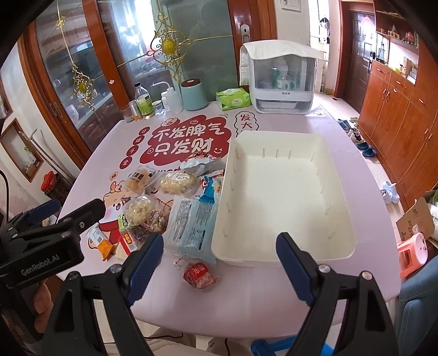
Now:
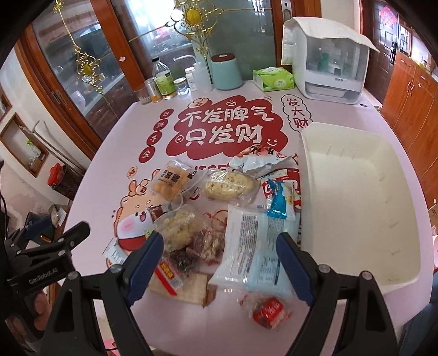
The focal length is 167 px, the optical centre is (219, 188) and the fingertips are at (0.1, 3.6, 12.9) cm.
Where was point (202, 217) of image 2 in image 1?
[155, 202]
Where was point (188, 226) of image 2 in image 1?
[145, 208]
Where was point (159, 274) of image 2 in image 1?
[122, 241]
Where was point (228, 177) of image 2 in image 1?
[176, 176]
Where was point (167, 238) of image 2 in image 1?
[130, 217]
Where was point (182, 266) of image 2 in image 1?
[138, 236]
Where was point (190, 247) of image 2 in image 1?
[145, 222]
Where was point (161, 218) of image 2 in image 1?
[127, 203]
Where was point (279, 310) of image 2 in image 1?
[203, 272]
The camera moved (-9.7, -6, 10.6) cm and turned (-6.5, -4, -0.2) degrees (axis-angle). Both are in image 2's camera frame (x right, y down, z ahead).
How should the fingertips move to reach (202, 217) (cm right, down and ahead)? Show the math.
Same point in image 1: (155, 202)
Lens distortion: too large to triangulate
Depth ≈ 29.6 cm
Right of the camera ≈ -3.1 cm
Down from the camera ≈ 5.3 cm
From the fingertips = (right, down, depth) − fingertips = (-3.1, 5.3, 29.6) − (0.1, 3.6, 12.9) = (-3.2, 1.7, 16.7) cm
If I closed now, would that point be between the fingertips? no
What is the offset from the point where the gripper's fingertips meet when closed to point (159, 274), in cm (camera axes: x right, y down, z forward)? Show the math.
Same point in image 1: (122, 241)
Lens distortion: noticeable, but triangulation still works here
Without the rotation = (122, 241) rotated by (6.5, 4, 0.2) degrees = (139, 219)
Shift in y = 219 − 274 = -55 px
Pixels from centre = 219 − 188 = 31 px
Depth = (focal length × move down − pixels from centre × move ahead) ÷ shift = (167 × (-6) − 31 × 10.6) ÷ (-55) = (-1002 − 328.6) ÷ (-55) = -1330.6 ÷ (-55) = 24.2 cm
Right of the camera ≈ -10.1 cm
Down from the camera ≈ 14.5 cm
From the fingertips = (right, down, depth) − fingertips = (-10.1, 14.5, 24.2) − (0.1, 3.6, 12.9) = (-10.2, 10.9, 11.3) cm
If I closed now, would that point be between the fingertips? no
